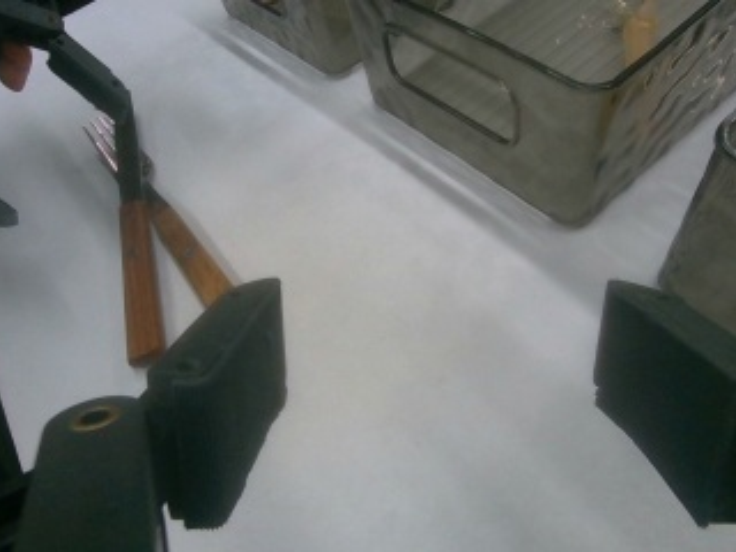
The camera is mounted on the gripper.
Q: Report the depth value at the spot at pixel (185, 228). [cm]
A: From the lens, the spot at pixel (185, 228) is about 25.9 cm away.
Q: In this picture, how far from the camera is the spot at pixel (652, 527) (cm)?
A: The spot at pixel (652, 527) sits 15.2 cm from the camera.
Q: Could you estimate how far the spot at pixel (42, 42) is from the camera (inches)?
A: Relative to the camera, the spot at pixel (42, 42) sits at a depth of 9.5 in.
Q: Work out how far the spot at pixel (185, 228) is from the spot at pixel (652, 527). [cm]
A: As the crow flies, the spot at pixel (185, 228) to the spot at pixel (652, 527) is 23.5 cm.
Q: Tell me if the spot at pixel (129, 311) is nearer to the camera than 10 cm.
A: no
